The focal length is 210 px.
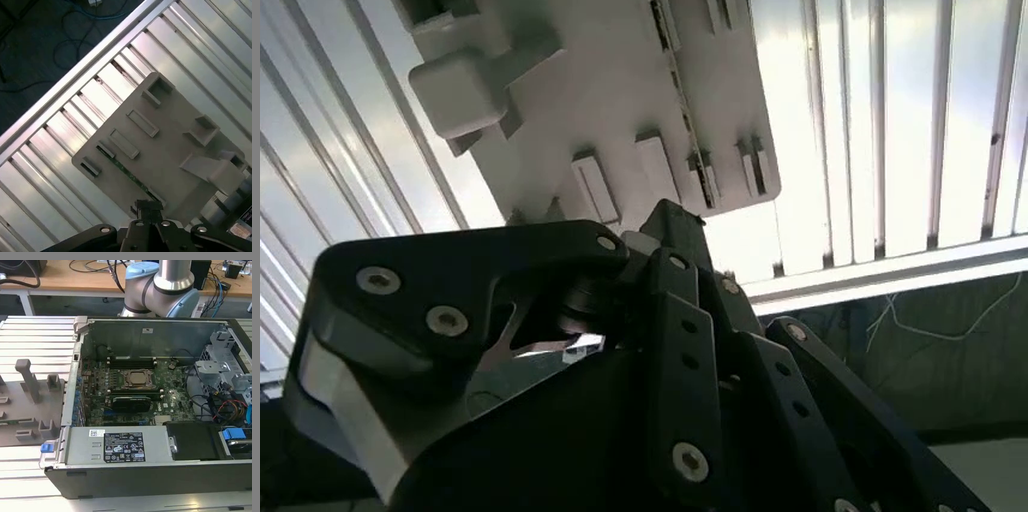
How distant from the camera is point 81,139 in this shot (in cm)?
35.3

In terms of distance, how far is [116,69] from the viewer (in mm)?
364

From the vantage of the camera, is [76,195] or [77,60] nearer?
[76,195]

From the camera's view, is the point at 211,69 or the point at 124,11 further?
the point at 124,11

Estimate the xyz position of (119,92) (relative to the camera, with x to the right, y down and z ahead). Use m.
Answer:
(-0.011, -0.056, 0.356)

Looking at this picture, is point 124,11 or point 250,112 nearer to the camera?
point 250,112

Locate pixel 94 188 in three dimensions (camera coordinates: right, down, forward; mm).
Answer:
(-52, 105, 348)

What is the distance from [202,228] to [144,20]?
347 millimetres

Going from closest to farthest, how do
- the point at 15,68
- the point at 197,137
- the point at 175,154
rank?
the point at 197,137, the point at 175,154, the point at 15,68

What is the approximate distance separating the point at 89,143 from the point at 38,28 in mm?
1118

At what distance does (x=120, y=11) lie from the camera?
3.965 feet

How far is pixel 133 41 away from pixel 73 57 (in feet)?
3.019

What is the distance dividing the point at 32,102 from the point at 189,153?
106.4 centimetres

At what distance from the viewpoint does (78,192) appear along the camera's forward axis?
350mm

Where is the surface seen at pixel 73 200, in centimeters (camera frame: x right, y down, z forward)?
(-8.8, 12.4, 34.8)

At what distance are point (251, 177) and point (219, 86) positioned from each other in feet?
0.545

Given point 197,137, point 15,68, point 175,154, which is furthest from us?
point 15,68

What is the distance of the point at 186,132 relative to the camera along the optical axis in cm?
32.1

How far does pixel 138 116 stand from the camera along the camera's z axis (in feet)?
1.107

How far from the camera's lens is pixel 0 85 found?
1.189 metres

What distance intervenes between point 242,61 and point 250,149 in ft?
0.505

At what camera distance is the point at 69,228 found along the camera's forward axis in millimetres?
345

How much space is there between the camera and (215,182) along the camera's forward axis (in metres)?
0.206
